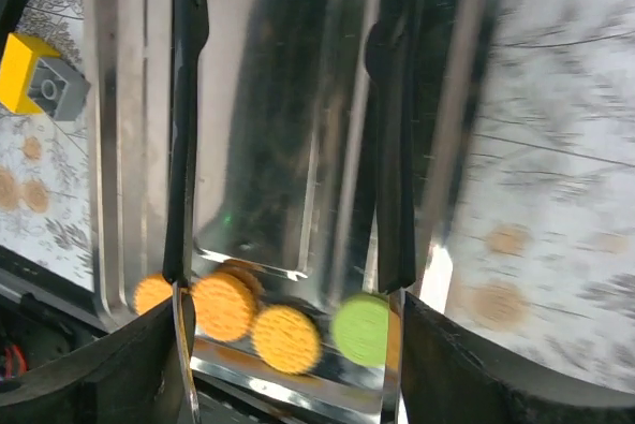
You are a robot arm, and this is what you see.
Would moving right or moving left take the gripper away from the yellow block seen at <27, 46>? Answer: Right
With the gripper held still, toward which side of the image should the grey block seen at <58, 86> be moved to come in line with it? Answer: Right
Will the fingertips go beyond the grey block seen at <58, 86> if the gripper is pushed forward 0.1m? Answer yes or no. Answer: No
